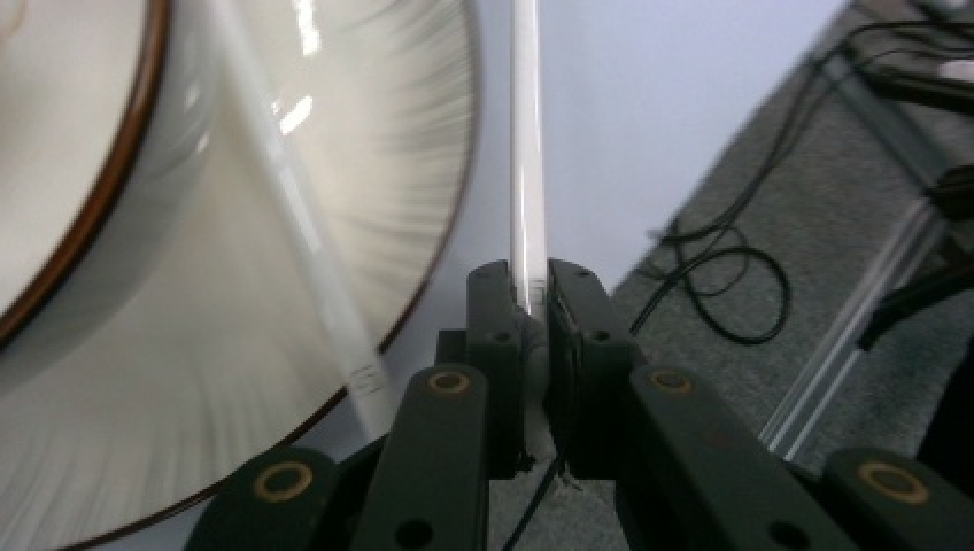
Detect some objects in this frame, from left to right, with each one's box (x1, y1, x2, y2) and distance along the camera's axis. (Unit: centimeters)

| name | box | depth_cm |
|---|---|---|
| black cable | [629, 246, 793, 344] | 92.6 |
| black cable | [634, 220, 749, 298] | 86.2 |
| black cable | [675, 243, 790, 344] | 90.9 |
| metal frame | [758, 57, 949, 459] | 99.9 |
| black cable | [871, 11, 974, 53] | 101.1 |

